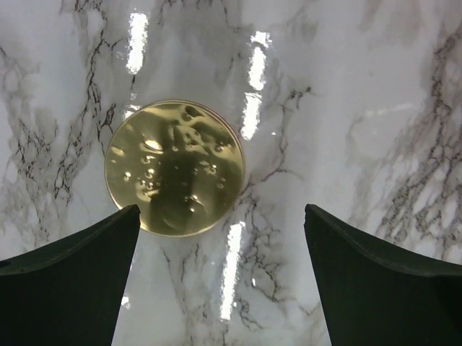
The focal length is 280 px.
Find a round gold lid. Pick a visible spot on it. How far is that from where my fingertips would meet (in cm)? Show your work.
Where the fingertips would meet: at (221, 212), depth ≈ 14.9 cm
Round gold lid: at (174, 163), depth ≈ 16.8 cm
Ahead = object depth − fingertip depth = 16.8 − 14.9 = 1.9 cm
Right of the fingertips ≈ -2.9 cm
Down from the fingertips ≈ -2.6 cm
Distance = √(ahead² + right² + down²) = √(1.9² + (-2.9)² + (-2.6)²) = 4.3 cm
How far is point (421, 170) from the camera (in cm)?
19.0
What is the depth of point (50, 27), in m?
0.160
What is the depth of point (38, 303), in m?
0.072
